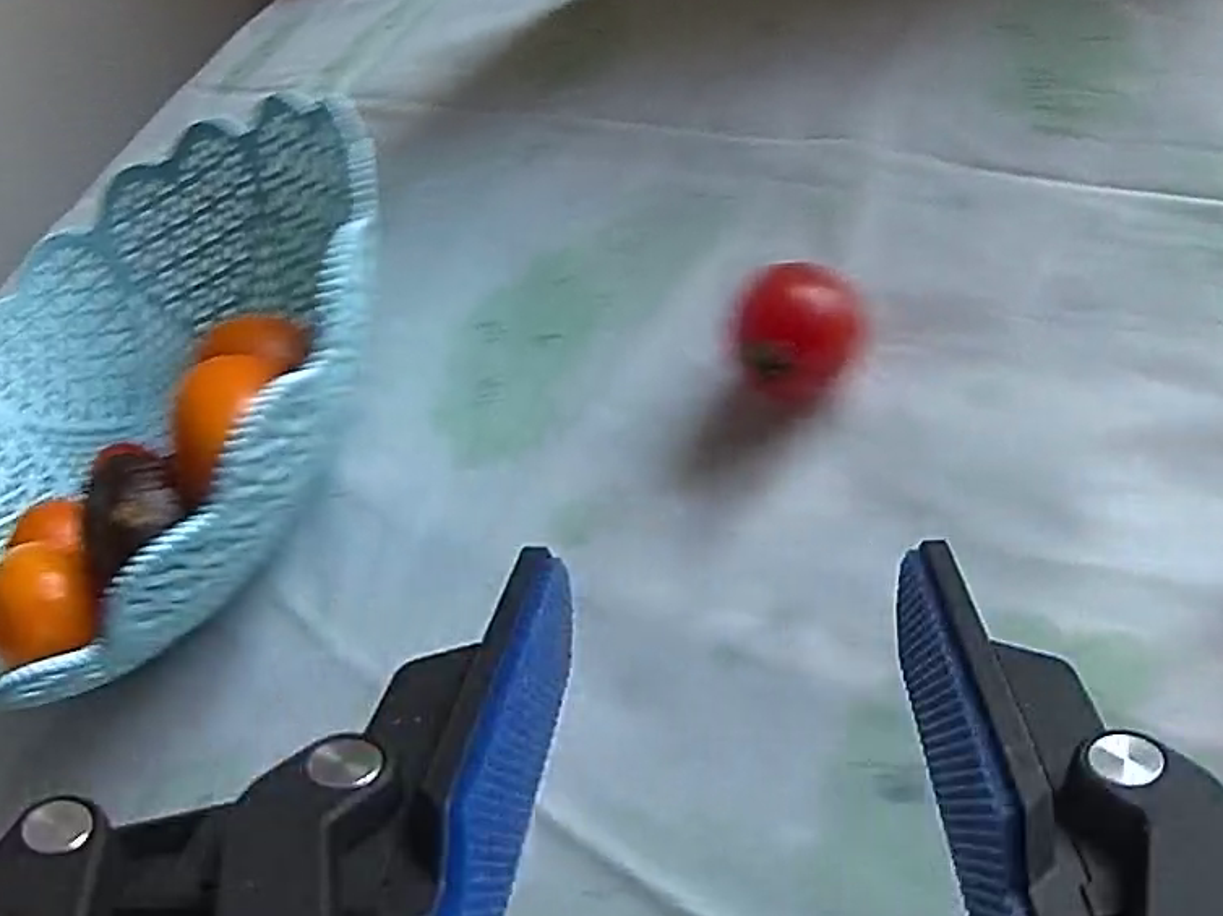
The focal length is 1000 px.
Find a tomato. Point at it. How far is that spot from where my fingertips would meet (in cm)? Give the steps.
Where the fingertips would meet: at (743, 588), depth ≈ 12.9 cm
Tomato: at (802, 326), depth ≈ 19.5 cm
Ahead = object depth − fingertip depth = 19.5 − 12.9 = 6.6 cm
Right of the fingertips ≈ 1.2 cm
Down from the fingertips ≈ -3.4 cm
Total distance = √(ahead² + right² + down²) = √(6.6² + 1.2² + (-3.4)²) = 7.5 cm
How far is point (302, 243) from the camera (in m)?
0.30
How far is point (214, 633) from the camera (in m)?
0.22
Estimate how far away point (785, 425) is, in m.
0.20
